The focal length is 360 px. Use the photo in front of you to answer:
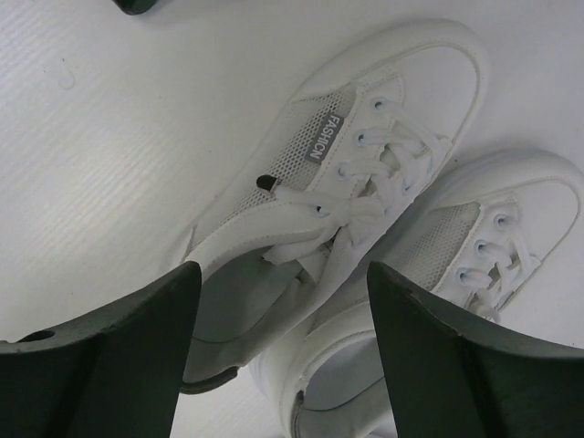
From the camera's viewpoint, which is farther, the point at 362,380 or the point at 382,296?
the point at 362,380

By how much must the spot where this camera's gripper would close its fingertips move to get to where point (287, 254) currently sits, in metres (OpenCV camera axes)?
(0.002, -0.006, 0.009)

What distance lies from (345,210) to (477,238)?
83 mm

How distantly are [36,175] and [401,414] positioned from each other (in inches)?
8.72

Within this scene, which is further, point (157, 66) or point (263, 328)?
point (157, 66)

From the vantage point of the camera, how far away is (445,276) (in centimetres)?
17.9

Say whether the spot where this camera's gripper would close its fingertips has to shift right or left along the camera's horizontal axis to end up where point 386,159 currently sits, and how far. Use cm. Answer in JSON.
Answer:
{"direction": "right", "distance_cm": 4.8}

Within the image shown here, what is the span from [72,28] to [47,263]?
13.5 cm

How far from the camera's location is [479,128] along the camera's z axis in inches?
9.40

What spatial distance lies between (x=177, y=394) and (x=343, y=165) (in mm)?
112

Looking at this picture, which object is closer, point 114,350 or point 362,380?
point 114,350

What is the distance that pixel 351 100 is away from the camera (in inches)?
6.79

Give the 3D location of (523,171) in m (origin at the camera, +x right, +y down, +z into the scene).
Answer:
(0.136, -0.030, 0.208)

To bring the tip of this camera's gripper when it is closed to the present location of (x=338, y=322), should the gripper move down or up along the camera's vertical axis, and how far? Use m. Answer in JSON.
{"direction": "down", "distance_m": 0.030}

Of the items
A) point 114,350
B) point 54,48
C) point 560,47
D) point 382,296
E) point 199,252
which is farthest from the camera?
point 560,47

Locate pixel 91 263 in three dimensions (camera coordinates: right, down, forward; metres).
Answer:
(-0.123, 0.025, 0.217)

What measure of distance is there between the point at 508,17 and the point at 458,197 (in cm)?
12.7

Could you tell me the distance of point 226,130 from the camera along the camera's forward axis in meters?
0.215

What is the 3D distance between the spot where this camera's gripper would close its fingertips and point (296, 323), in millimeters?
31

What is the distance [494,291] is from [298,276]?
10.9cm

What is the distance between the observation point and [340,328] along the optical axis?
17.3 cm

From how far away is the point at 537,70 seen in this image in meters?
0.238

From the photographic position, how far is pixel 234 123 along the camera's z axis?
215 mm

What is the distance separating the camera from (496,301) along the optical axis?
7.82 inches

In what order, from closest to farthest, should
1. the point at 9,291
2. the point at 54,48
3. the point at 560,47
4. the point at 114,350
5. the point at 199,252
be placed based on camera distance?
the point at 114,350, the point at 199,252, the point at 54,48, the point at 9,291, the point at 560,47

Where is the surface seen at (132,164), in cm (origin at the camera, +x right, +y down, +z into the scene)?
(-9.4, -3.4, 21.0)

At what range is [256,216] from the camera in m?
0.159
